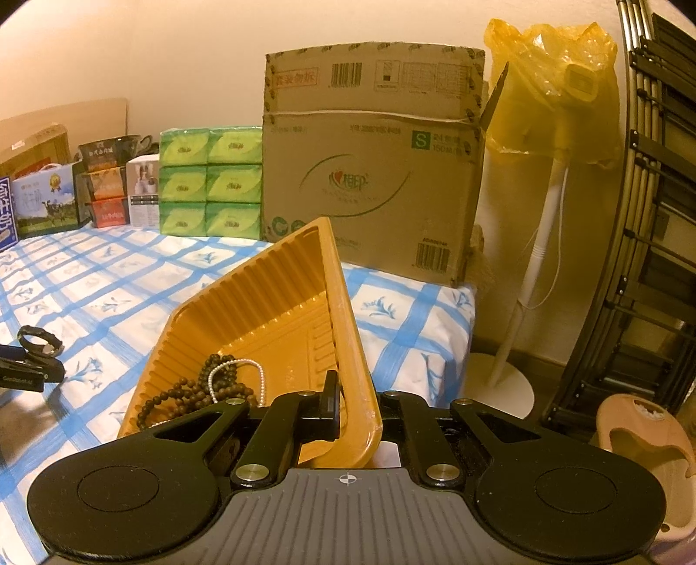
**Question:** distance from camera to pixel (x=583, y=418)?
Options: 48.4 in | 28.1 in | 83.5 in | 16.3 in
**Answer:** 28.1 in

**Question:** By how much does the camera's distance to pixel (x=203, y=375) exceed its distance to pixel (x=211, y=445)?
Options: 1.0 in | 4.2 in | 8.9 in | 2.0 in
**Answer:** 8.9 in

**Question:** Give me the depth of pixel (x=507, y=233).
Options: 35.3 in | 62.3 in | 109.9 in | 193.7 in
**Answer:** 35.3 in

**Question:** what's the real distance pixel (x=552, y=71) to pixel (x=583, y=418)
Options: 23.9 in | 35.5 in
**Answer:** 35.5 in

